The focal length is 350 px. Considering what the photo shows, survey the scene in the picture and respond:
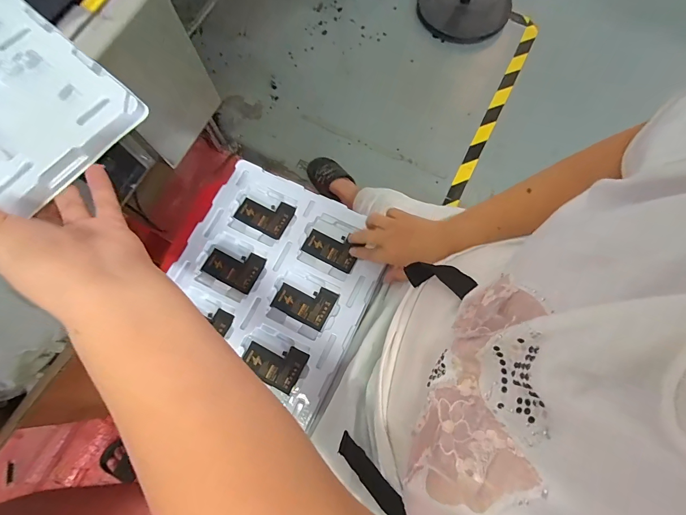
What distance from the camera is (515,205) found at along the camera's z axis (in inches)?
14.31

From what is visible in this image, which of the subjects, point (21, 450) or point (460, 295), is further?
point (21, 450)

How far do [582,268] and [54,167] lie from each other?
356 millimetres

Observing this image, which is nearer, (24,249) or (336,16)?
(24,249)

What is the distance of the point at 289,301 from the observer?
49.5cm

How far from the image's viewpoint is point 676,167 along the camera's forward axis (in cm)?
16.4

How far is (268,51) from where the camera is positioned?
128.2 centimetres

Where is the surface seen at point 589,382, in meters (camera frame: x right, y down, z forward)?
(0.107, 0.055, 0.151)

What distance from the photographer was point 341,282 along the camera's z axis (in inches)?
19.67

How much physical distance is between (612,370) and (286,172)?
43.34 inches

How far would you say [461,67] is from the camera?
4.102ft

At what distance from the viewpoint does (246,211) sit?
0.530 metres

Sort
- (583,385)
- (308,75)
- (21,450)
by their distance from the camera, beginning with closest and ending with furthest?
(583,385) → (21,450) → (308,75)

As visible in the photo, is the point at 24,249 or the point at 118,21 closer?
the point at 24,249

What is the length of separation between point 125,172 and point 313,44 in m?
1.086

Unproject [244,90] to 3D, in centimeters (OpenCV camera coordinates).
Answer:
(-34.6, -58.7, 121.3)

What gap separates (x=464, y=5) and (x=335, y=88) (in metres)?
0.559

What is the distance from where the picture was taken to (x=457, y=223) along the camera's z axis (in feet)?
1.325

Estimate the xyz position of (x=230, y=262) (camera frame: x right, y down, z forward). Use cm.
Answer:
(-16.9, 0.8, 51.8)

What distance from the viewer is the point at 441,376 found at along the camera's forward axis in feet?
0.746

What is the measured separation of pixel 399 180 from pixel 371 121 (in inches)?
9.71

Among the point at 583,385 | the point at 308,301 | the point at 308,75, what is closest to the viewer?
the point at 583,385

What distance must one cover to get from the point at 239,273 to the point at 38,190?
10.86 inches
